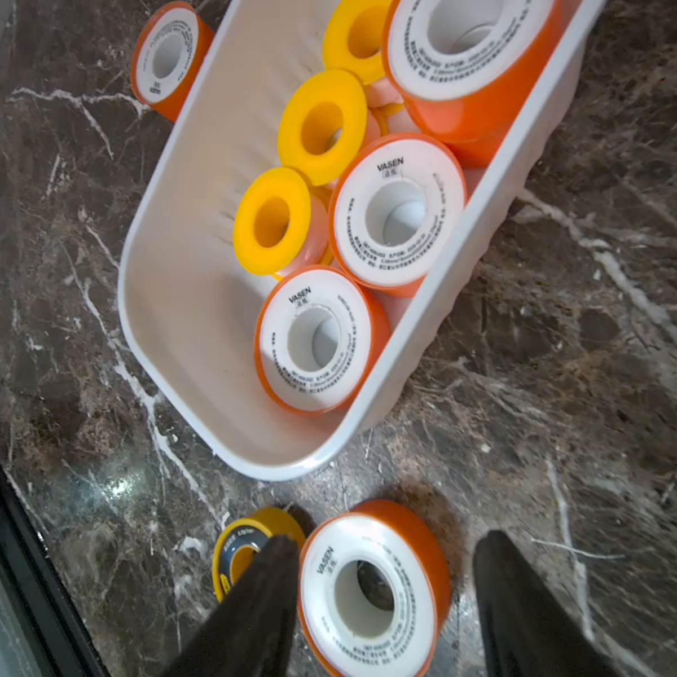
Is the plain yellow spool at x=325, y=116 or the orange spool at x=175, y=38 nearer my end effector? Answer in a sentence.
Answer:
It's the plain yellow spool.
